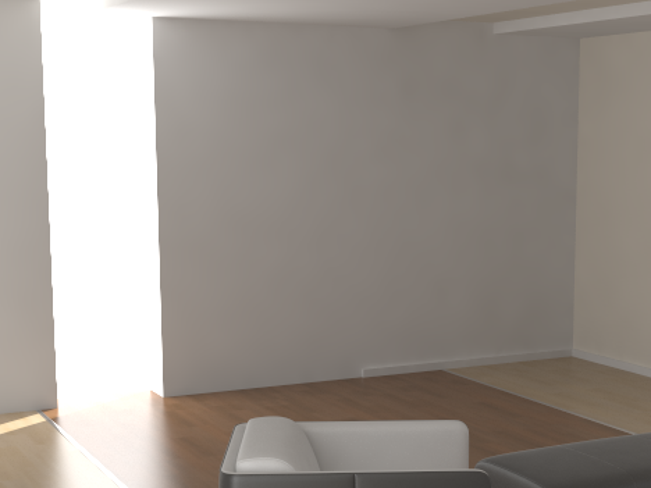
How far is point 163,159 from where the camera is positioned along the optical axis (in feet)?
27.2

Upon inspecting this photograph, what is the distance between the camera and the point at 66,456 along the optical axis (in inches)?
271

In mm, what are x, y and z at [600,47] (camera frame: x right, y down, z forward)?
(2094, -1493, 9381)

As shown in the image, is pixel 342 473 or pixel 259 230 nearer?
pixel 342 473

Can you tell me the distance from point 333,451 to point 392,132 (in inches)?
179

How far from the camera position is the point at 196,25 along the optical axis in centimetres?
833

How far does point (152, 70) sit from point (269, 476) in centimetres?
470

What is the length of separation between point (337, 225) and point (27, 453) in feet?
9.47

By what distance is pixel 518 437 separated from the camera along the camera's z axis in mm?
7166

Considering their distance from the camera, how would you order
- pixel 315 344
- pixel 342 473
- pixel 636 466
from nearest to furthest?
pixel 342 473, pixel 636 466, pixel 315 344

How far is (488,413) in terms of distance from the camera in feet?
25.6

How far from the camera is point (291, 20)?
833 centimetres

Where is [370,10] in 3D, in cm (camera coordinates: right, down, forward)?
(28, -141, 761)

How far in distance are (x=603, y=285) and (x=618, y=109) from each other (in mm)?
1355

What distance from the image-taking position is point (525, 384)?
343 inches

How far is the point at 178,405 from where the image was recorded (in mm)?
8164

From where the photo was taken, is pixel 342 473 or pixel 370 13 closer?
pixel 342 473

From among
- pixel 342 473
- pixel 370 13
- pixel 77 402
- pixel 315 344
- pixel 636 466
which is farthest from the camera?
pixel 315 344

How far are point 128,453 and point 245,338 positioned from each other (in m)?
1.86

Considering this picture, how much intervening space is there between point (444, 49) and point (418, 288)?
5.79ft

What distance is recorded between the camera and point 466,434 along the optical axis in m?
4.76

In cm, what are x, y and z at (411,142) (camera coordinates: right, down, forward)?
(63, -74, 906)

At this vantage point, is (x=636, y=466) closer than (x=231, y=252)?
Yes
